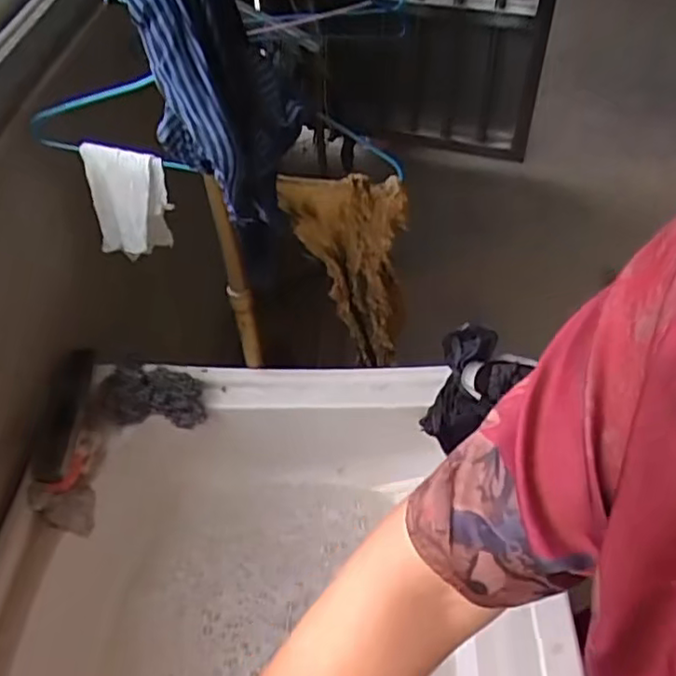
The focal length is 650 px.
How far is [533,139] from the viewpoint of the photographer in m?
2.630

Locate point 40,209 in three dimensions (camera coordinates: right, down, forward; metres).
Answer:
(-0.414, -0.179, 0.908)

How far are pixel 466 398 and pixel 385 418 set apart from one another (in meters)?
0.114

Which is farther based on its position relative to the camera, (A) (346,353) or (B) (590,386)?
(A) (346,353)

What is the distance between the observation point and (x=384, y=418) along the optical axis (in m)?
0.822

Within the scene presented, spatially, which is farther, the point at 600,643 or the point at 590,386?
the point at 600,643

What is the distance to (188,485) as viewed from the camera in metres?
0.835

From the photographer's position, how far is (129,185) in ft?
2.500

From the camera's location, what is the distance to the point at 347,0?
3.780 ft

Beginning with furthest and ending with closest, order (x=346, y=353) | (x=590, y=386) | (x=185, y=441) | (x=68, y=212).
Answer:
(x=346, y=353), (x=68, y=212), (x=185, y=441), (x=590, y=386)

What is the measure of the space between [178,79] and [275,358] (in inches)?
35.75

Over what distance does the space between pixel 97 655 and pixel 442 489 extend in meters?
0.555

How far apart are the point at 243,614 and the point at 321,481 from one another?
191mm

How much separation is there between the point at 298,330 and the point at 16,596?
763 mm

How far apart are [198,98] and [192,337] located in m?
0.698

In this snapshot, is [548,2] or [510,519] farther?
[548,2]

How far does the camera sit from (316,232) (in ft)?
2.694

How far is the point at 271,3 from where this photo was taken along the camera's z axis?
126.9 cm

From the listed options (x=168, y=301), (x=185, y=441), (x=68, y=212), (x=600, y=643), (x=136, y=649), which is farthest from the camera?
(x=168, y=301)

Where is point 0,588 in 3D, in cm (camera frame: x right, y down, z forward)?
(-34.3, 25.4, 66.4)

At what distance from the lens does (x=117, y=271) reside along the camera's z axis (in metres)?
1.036

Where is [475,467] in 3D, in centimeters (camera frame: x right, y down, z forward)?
(6.8, 6.5, 32.5)

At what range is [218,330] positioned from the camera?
3.838 feet
